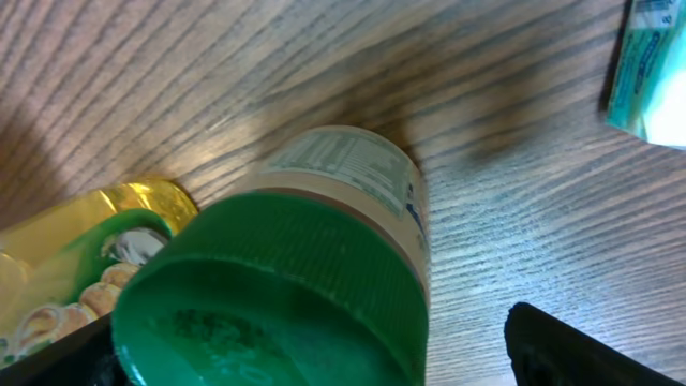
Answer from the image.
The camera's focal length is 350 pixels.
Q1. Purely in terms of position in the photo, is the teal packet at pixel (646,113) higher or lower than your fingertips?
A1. Higher

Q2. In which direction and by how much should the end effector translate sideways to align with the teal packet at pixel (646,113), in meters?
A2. Right by 0.077 meters

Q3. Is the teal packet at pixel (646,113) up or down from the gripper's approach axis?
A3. Up

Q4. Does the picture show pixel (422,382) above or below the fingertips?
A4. Below

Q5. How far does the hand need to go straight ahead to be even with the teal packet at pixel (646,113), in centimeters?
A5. 1.6 centimeters

